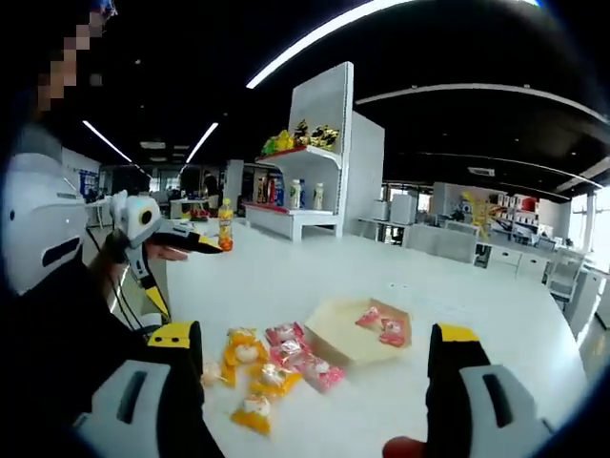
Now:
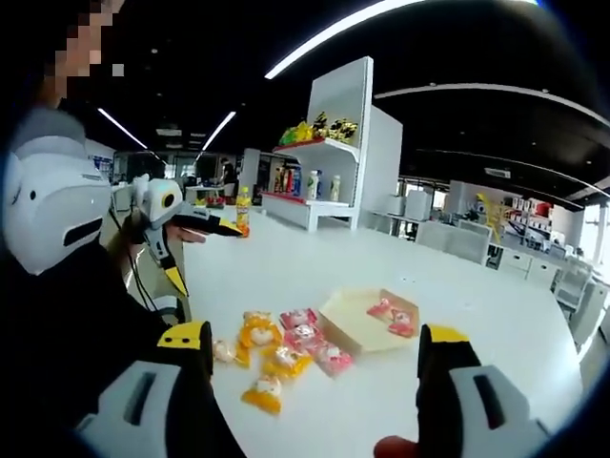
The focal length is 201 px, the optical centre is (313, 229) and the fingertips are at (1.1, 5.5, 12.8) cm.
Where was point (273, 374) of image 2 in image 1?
[261, 393]
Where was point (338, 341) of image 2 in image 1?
[327, 355]
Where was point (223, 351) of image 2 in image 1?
[208, 372]
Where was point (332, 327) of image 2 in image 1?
[319, 341]
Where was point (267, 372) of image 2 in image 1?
[254, 391]
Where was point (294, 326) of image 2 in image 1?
[280, 342]
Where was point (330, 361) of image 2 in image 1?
[319, 377]
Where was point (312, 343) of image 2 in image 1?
[299, 359]
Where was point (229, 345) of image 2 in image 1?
[213, 364]
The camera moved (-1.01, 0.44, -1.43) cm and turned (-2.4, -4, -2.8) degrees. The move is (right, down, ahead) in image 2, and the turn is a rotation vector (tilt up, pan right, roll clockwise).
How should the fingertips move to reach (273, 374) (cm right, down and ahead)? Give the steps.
In image 1: (261, 393)
Lens distortion: too large to triangulate
Depth ~ 20.4 cm
Right of the camera ~ -5.1 cm
Down from the camera ~ 18.5 cm
From the fingertips = (right, down, depth) - fingertips = (-5.1, 18.5, 20.4) - (1.1, 5.5, 12.8) = (-6.2, 13.0, 7.6) cm
If I closed now, would that point be between the fingertips? no
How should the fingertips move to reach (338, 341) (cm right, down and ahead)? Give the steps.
In image 1: (327, 355)
Lens distortion: too large to triangulate
Depth ~ 30.2 cm
Right of the camera ~ 4.2 cm
Down from the camera ~ 18.9 cm
From the fingertips = (right, down, depth) - fingertips = (4.2, 18.9, 30.2) - (1.1, 5.5, 12.8) = (3.1, 13.4, 17.4) cm
If I closed now, would that point be between the fingertips? no
